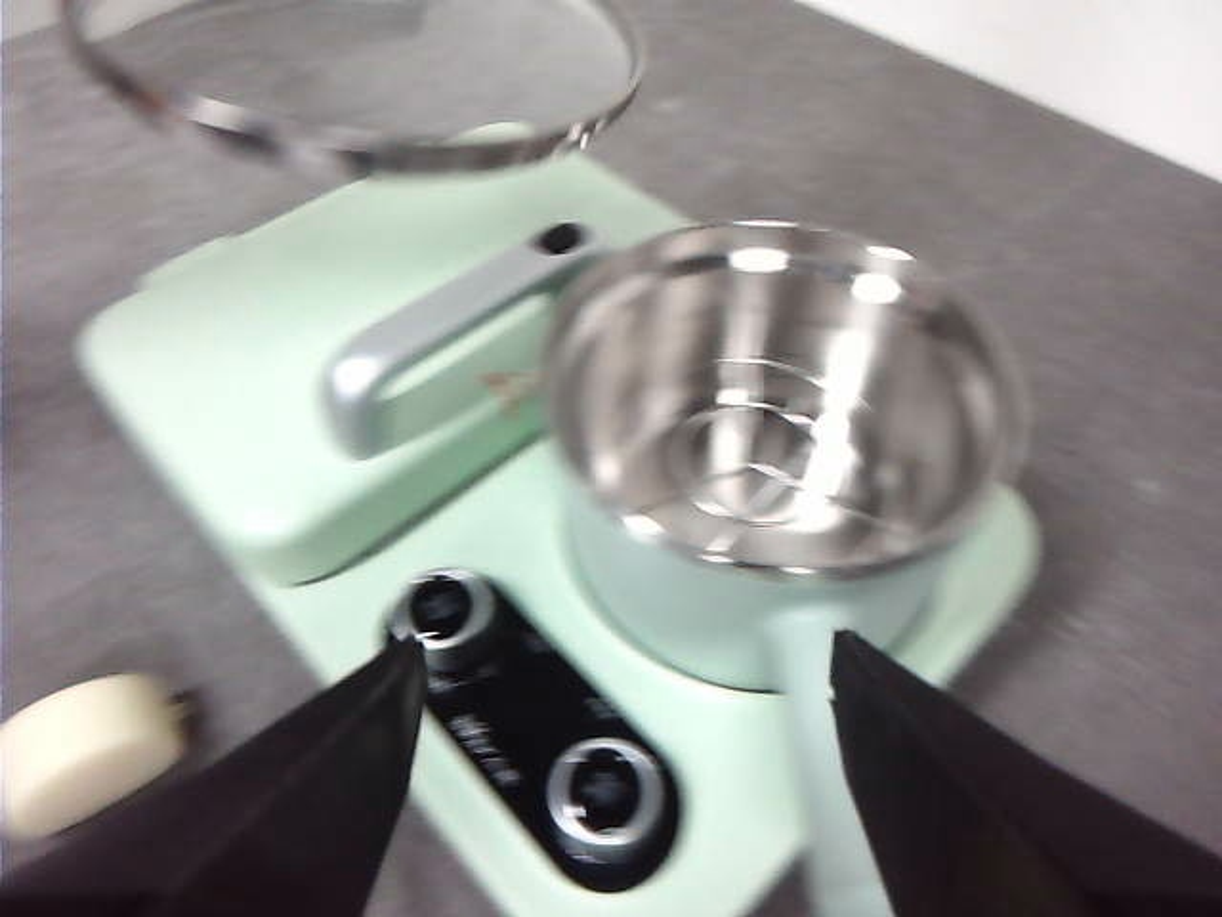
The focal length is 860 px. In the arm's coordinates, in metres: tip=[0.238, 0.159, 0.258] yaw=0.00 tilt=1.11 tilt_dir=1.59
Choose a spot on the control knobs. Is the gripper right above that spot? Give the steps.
Control knobs: at (608, 788)
Spot straight below the gripper: below the image
Gap right in the image ≈ -0.010 m
Gap up in the image ≈ 0.043 m
Image right, in the arm's axes = (cos(yaw), sin(yaw)) = (cos(0.00), sin(0.00)) = (1.000, 0.000)
Image up, in the arm's axes = (-sin(yaw), cos(yaw)) = (0.000, 1.000)
Move = gap right × image right + gap up × image up = -0.010 × (1.000, 0.000) + 0.043 × (0.000, 1.000) = (-0.010, 0.043) m
New position = tip + move = (0.238, 0.159) + (-0.010, 0.043) = (0.228, 0.202) m
Distance to move = √((-0.010)² + 0.043²) = 0.044 m
Lined up (within 0.02 m)? 0.044 ≥ 0.02, so no
